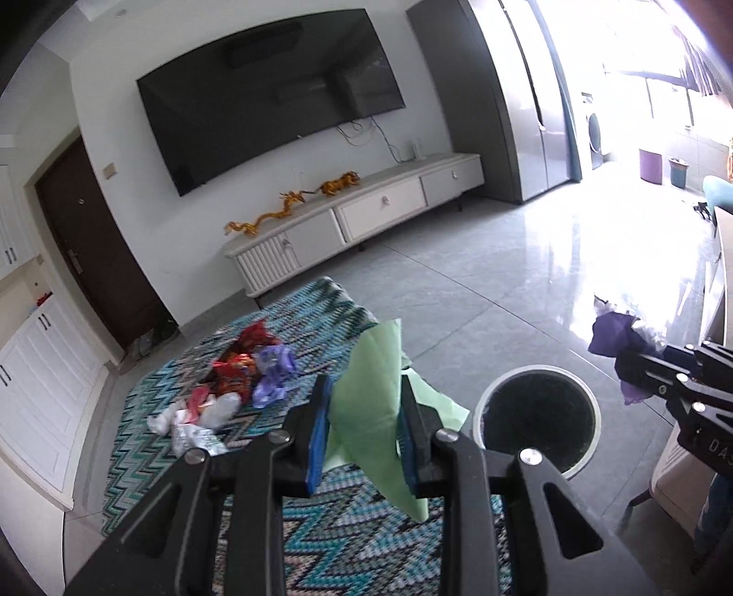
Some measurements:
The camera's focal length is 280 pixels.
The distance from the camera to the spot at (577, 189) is 1.7 m.
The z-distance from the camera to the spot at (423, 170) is 1.6 m.
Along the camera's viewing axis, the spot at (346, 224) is 1.6 m out.
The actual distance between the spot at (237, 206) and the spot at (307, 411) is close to 1.7 m.
